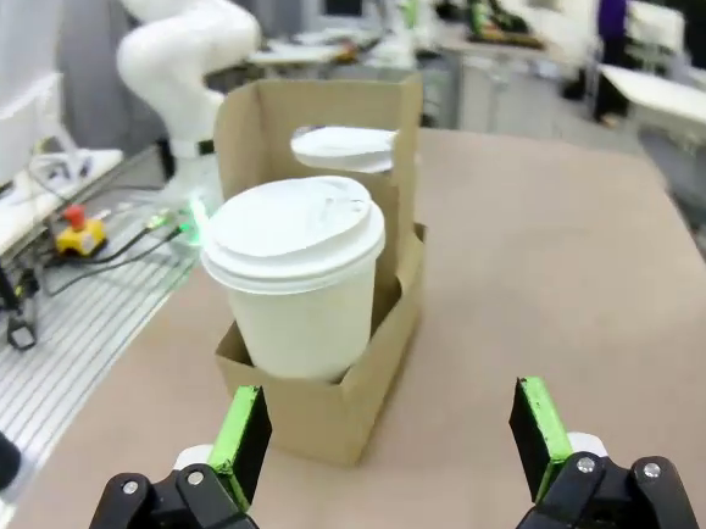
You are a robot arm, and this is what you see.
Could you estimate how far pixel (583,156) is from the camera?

Somewhere near 69.2 cm.

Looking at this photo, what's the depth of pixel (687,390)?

Close to 29.0 cm.

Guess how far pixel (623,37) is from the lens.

I'd say 305.9 cm.

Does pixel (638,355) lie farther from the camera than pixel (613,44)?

no

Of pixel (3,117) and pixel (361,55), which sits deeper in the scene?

Pixel (361,55) is further.

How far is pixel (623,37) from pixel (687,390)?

About 409.4 cm, straight-line.

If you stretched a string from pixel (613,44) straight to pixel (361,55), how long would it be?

Somewhere around 263.3 cm.

